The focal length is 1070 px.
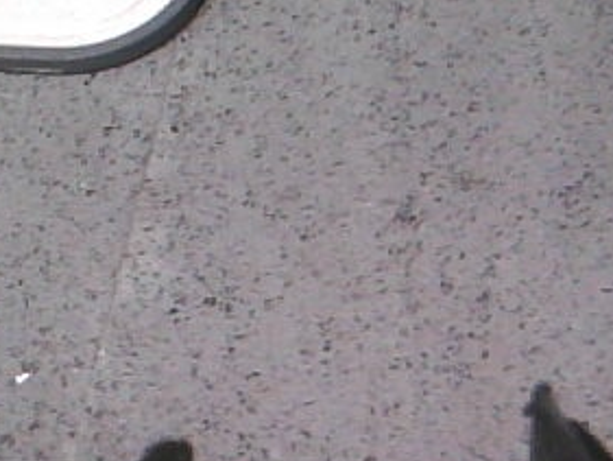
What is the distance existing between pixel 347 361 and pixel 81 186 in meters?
0.105

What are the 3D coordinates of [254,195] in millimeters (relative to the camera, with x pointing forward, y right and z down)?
(332, -16, -11)

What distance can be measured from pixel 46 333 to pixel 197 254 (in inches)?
1.92

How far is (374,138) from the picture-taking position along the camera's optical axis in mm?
339

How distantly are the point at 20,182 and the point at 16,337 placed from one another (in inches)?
2.17

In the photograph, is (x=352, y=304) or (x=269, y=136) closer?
(x=352, y=304)

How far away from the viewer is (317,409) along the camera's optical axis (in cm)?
29.3

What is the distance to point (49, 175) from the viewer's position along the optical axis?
345mm

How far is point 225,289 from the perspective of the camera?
0.316 m

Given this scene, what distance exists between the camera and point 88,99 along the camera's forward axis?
361 millimetres

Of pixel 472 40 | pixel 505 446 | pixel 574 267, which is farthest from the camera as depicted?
pixel 472 40

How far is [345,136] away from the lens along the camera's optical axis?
13.41 inches

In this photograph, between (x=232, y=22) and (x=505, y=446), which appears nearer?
(x=505, y=446)

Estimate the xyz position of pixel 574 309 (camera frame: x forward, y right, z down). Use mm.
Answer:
(300, 75, 22)

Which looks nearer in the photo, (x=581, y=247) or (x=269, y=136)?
(x=581, y=247)

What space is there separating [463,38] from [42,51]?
141 millimetres

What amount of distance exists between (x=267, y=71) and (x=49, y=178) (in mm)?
79

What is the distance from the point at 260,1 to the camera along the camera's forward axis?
0.376 m

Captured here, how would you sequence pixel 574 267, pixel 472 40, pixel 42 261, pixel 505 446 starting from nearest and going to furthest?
1. pixel 505 446
2. pixel 574 267
3. pixel 42 261
4. pixel 472 40

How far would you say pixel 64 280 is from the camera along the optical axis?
32.4cm

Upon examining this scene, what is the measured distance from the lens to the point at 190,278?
1.048 feet

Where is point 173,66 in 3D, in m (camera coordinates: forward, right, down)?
(0.364, -0.045, -0.055)

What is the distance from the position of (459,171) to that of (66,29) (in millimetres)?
143
